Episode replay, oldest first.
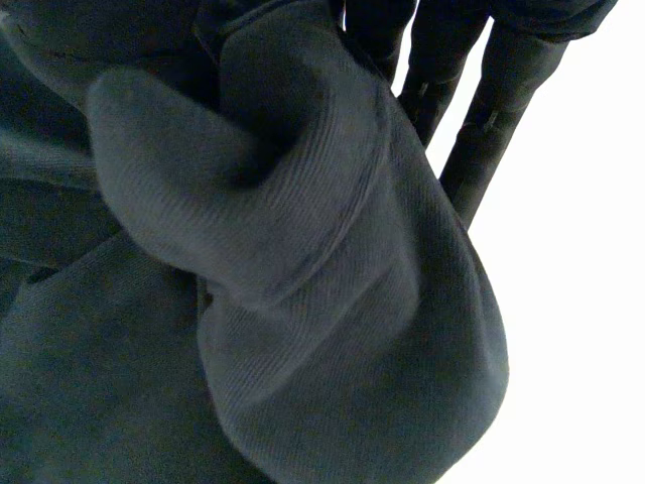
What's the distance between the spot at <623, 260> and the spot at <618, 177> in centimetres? 13.3 centimetres
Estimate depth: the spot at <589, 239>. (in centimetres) 54.2 centimetres
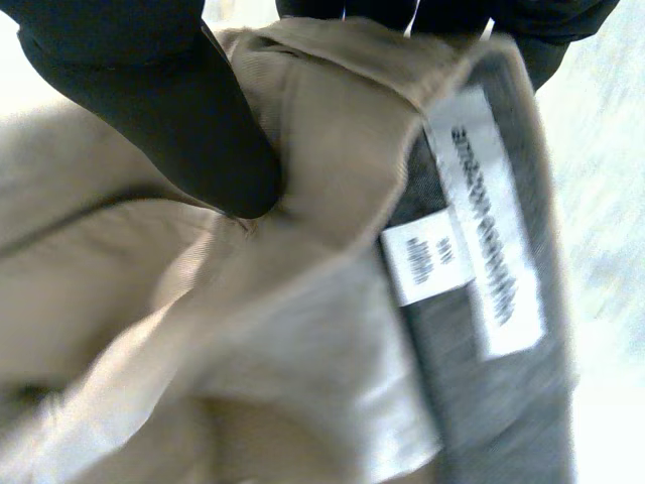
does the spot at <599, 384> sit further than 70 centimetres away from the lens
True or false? False
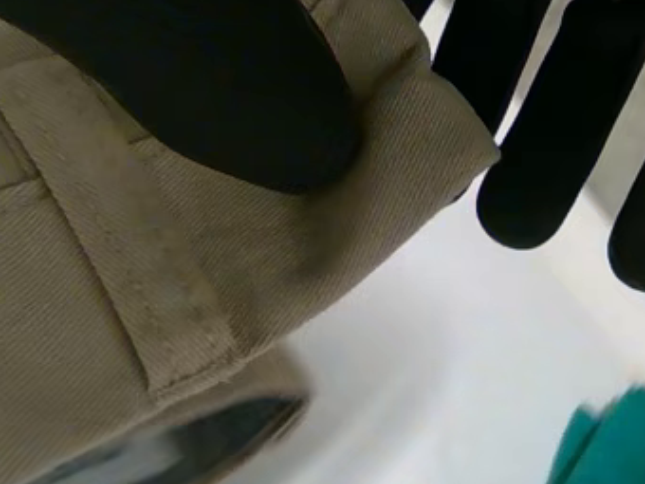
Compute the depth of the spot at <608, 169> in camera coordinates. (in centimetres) 56.9 centimetres
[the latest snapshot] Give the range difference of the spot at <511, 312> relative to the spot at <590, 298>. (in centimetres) -8.8 centimetres
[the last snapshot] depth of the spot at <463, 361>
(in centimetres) 30.5 centimetres
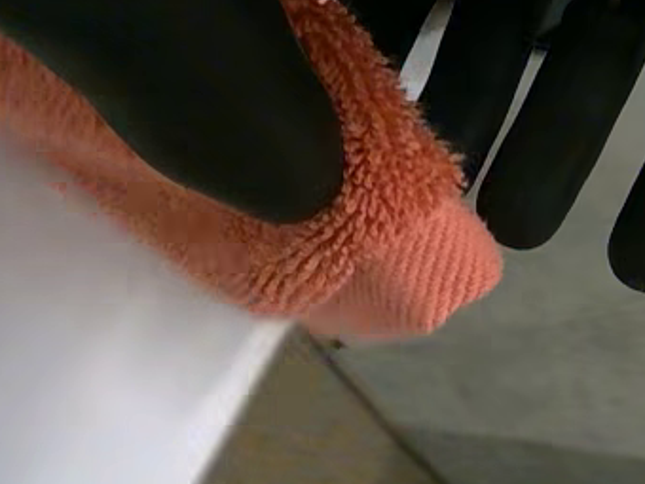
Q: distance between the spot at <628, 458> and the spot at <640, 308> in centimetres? 34.3 centimetres
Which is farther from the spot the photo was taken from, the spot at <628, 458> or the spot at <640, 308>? The spot at <628, 458>
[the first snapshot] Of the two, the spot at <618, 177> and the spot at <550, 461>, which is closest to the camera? The spot at <550, 461>
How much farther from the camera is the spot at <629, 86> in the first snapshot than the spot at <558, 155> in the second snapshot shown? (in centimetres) 8.5 centimetres
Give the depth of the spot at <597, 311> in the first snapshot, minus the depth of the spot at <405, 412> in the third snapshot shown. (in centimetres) 24.2 centimetres
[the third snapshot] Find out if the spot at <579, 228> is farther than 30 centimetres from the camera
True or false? True
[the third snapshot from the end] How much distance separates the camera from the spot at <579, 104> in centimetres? 50.9 centimetres
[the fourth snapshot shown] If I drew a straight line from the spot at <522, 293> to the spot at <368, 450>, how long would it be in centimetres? 43.6 centimetres
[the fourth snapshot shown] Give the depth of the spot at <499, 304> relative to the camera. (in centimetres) 100.2 centimetres
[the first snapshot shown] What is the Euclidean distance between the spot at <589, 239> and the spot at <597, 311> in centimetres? 10.1 centimetres
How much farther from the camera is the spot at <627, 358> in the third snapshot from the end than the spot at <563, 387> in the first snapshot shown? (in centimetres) 7.0 centimetres
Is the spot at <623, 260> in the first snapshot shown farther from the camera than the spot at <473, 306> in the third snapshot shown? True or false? True
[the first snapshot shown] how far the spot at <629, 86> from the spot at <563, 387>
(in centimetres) 47.9 centimetres
